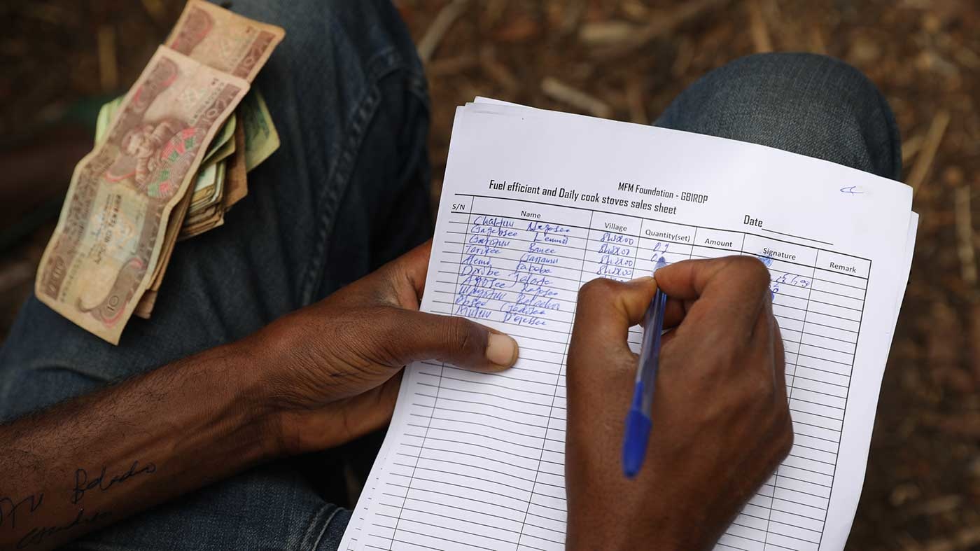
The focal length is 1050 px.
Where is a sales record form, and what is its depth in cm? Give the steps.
Pixel: (624, 235)
Opposite edges: (400, 396), (913, 227)
Apparent size = √((913 − 400)² + (396 − 227)²) = 540 px
Actual size ≈ 23.3 cm
Distance = focal length × actual size / apparent size = 1050 × 23.3 / 540 = 45.3 cm
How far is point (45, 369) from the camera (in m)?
0.509
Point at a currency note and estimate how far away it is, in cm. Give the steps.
Pixel: (132, 190)
Opposite edges: (68, 317), (197, 64)
Apparent size = √((197 − 68)² + (317 − 64)²) = 284 px
Actual size ≈ 14.1 cm
Distance = focal length × actual size / apparent size = 1050 × 14.1 / 284 = 52.1 cm
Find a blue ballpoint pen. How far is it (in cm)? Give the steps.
Pixel: (644, 384)
Opposite edges: (630, 477), (661, 257)
Apparent size = √((661 − 630)² + (477 − 257)²) = 222 px
Actual size ≈ 8.0 cm
Distance = focal length × actual size / apparent size = 1050 × 8.0 / 222 = 37.8 cm
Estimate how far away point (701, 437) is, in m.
0.387
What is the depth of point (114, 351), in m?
0.510
